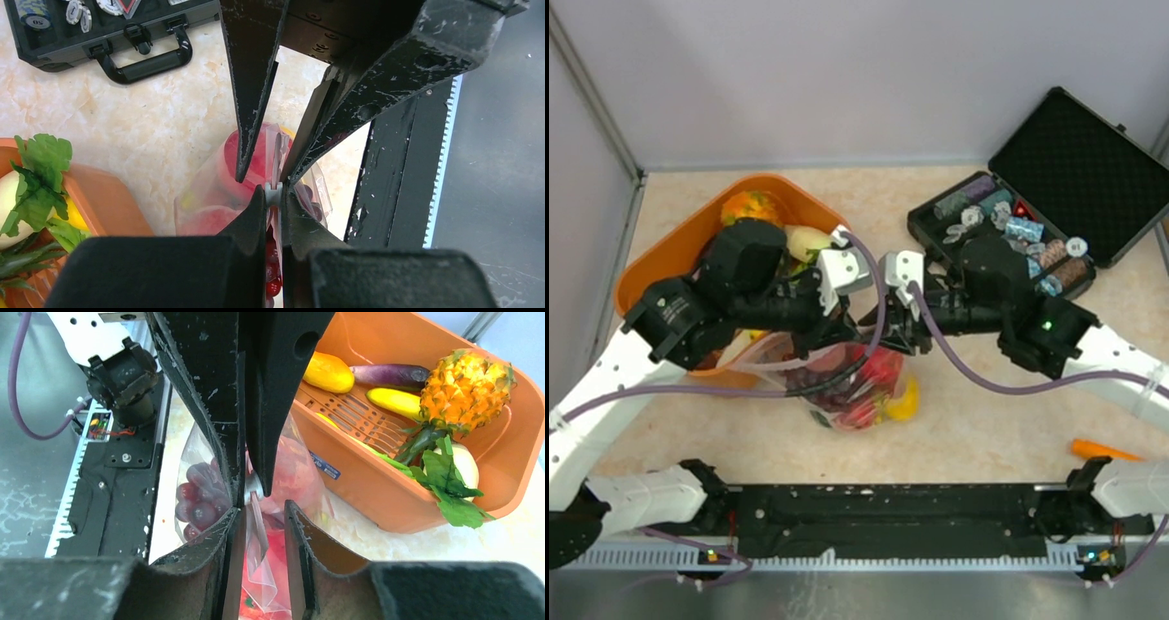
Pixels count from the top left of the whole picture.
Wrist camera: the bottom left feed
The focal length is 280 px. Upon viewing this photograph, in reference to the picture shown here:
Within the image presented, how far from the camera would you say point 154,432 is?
46.6cm

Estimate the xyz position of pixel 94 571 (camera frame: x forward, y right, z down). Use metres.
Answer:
(0.032, -0.021, 0.012)

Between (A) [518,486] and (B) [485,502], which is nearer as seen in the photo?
(A) [518,486]

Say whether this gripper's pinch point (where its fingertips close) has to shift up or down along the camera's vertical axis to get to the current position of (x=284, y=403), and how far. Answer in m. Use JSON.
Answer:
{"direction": "up", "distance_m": 0.043}

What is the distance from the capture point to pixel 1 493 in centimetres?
39.7

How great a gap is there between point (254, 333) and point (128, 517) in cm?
40.0

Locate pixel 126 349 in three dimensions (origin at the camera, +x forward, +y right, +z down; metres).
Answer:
(0.349, -0.186, -0.150)

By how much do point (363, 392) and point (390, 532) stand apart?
267 millimetres

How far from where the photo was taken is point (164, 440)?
472 millimetres

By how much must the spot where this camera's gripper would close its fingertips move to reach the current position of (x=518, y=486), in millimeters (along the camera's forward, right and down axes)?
(150, 272, 0)

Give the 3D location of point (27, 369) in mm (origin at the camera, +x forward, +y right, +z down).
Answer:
(501, -447, -179)

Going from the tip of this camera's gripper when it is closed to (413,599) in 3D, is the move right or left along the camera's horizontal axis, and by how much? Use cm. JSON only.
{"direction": "right", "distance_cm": 2.0}

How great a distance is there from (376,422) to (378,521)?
0.641 ft

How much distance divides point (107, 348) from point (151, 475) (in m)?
0.19

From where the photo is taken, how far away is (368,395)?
1.701 ft

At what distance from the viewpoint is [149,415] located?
45.7 cm

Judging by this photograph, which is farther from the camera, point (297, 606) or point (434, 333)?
point (434, 333)

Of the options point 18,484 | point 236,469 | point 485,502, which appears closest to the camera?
point 236,469

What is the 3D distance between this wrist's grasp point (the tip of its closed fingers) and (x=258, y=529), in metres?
0.02

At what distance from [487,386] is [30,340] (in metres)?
0.77

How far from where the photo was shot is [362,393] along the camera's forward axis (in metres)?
0.53

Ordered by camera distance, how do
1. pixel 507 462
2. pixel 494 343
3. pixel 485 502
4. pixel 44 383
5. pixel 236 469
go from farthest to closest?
pixel 494 343 → pixel 44 383 → pixel 507 462 → pixel 485 502 → pixel 236 469

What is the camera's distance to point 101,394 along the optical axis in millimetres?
357

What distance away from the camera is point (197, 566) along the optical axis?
0.219 feet

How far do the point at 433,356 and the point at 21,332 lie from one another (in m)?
0.55

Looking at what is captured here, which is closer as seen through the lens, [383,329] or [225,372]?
[225,372]

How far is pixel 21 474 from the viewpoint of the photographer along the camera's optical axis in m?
0.41
